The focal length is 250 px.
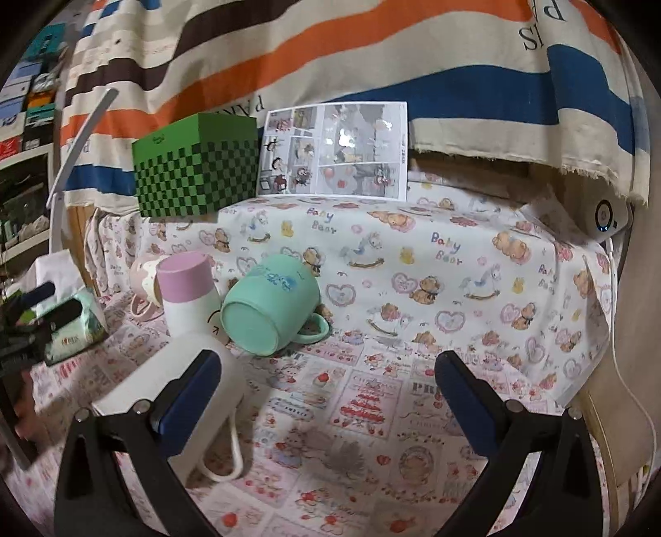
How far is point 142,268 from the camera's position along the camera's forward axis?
0.308m

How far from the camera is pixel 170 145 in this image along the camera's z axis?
251mm

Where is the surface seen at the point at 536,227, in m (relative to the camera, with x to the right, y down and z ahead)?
(0.236, -0.057, 0.211)

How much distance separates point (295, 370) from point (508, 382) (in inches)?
9.29

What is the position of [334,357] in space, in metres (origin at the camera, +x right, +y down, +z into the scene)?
(0.007, 0.085, 0.267)

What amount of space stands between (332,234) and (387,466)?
222 millimetres

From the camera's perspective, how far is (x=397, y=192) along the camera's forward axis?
1.041 feet

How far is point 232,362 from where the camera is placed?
179 millimetres

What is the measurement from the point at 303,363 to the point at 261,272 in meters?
0.105

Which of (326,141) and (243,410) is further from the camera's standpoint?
(326,141)

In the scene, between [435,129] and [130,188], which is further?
[130,188]

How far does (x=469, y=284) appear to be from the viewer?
9.14 inches

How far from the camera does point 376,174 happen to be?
1.051 feet

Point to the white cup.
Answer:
[148, 374]

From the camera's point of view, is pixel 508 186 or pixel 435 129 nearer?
pixel 435 129

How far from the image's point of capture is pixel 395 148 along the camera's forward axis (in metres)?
0.310

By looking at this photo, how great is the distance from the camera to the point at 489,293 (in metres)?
0.228

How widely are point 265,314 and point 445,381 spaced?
172 mm
